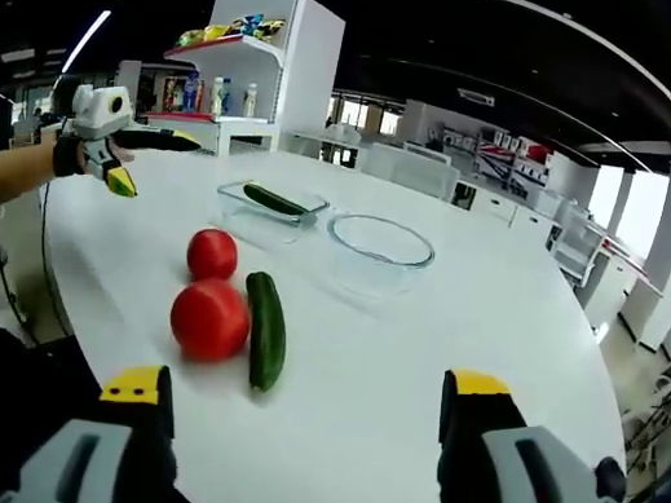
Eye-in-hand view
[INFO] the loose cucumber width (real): 1.3 inches.
